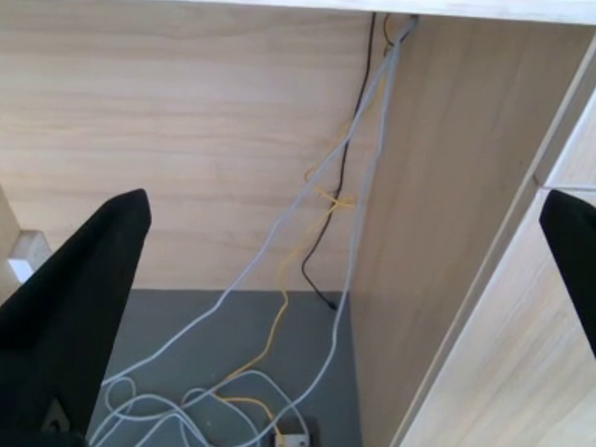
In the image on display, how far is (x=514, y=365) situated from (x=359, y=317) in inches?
21.62

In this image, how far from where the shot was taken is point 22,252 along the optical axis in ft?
3.590

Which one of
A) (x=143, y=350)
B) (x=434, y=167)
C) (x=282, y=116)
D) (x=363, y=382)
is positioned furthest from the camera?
(x=143, y=350)

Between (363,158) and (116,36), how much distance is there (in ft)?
1.531

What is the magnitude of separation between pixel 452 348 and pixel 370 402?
18.59 inches

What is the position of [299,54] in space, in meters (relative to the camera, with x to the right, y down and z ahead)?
(0.006, -0.270, 0.844)

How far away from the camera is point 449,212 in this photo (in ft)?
1.882

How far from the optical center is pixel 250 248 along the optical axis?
117.3 cm

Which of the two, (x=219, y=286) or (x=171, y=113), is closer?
(x=171, y=113)

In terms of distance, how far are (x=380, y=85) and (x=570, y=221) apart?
0.781m

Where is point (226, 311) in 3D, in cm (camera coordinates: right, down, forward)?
(-16.3, 21.2, 124.7)

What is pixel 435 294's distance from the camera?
2.013 feet

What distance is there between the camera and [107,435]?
3.534 feet

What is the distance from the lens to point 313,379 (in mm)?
1144

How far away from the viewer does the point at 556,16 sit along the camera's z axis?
0.929 ft

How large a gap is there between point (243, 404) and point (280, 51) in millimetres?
718

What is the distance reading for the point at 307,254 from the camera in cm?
118.7

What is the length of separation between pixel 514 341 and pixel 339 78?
51.4cm

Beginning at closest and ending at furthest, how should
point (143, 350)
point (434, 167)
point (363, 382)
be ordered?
point (434, 167) < point (363, 382) < point (143, 350)

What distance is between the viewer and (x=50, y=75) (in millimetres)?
879

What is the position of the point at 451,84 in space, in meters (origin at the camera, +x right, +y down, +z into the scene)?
(0.177, -0.158, 0.590)

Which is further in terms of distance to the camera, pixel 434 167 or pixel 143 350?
pixel 143 350

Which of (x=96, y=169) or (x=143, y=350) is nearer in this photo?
(x=96, y=169)
